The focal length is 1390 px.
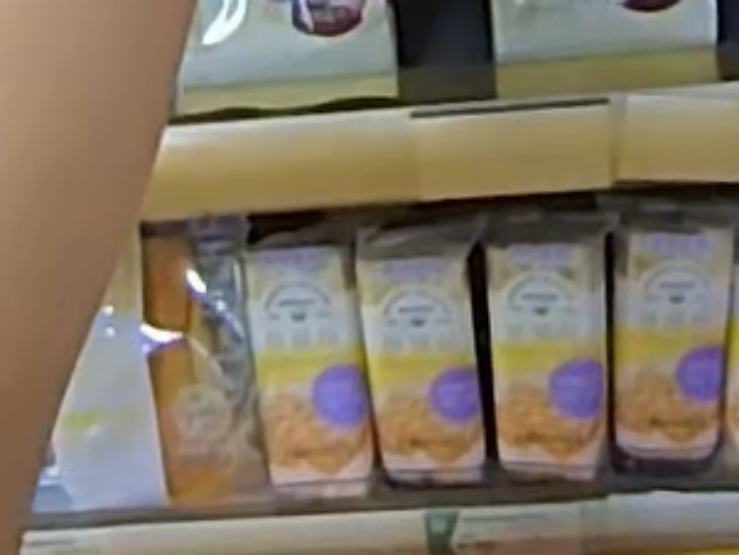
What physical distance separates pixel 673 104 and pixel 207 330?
0.757 feet

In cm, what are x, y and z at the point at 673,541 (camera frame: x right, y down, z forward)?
(13.7, 11.9, 62.0)

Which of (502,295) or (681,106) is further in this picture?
(502,295)

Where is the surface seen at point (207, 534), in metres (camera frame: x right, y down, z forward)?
(-0.074, 0.119, 0.657)

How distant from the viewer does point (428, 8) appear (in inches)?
20.64

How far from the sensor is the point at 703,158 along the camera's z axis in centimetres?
49.5

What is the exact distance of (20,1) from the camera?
0.241 m

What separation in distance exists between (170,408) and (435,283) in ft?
0.413

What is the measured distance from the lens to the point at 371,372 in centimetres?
60.5

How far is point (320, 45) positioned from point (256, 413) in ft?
0.611

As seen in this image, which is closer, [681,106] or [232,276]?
[681,106]

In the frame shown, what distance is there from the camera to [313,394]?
1.988 feet

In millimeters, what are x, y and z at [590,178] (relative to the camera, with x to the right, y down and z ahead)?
(81, -36, 505)

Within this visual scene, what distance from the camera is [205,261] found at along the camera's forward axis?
2.000 feet

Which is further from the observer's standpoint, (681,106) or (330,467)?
(330,467)

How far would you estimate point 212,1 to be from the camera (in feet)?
1.610

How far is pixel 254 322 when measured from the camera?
0.602 meters

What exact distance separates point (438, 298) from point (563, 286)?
0.172 feet

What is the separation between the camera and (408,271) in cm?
57.6

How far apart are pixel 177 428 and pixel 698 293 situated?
0.748 feet

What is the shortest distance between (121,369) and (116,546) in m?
0.096
